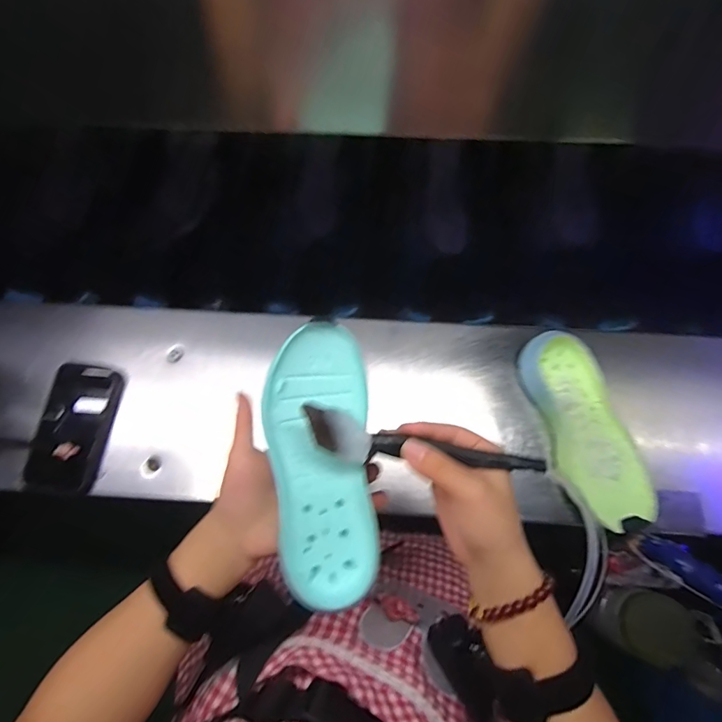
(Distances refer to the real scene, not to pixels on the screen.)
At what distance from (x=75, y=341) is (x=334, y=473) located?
0.449 m

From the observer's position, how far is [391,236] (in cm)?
67.3

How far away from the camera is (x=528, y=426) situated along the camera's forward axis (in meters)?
0.543

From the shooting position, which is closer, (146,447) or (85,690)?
(85,690)

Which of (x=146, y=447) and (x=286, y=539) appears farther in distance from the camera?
(x=146, y=447)

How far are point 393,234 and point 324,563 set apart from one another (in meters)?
0.489

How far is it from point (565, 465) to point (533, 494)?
50mm

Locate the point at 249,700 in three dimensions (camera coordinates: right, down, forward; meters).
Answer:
(-0.087, 0.264, 0.348)

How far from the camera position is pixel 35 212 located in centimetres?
70.1

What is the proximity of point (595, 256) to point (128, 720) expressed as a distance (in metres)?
0.748

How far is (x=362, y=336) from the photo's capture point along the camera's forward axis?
22.25 inches

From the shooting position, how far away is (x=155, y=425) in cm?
55.6

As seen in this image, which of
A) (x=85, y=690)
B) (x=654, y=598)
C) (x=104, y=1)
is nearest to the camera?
(x=85, y=690)

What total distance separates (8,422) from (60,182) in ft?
1.245

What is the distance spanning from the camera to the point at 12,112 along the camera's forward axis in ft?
2.002

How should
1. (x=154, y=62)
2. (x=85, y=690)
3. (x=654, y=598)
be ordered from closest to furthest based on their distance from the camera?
(x=85, y=690) < (x=654, y=598) < (x=154, y=62)

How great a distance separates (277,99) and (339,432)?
41.8 cm

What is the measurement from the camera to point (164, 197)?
2.093 feet

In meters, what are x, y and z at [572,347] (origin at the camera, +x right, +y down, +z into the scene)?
(0.253, -0.016, 0.536)

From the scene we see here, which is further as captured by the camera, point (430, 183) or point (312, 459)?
point (430, 183)

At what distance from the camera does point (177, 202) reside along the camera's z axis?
25.30 inches

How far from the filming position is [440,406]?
562 mm

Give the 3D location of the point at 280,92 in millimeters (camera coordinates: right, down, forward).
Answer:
(-93, -309, 515)
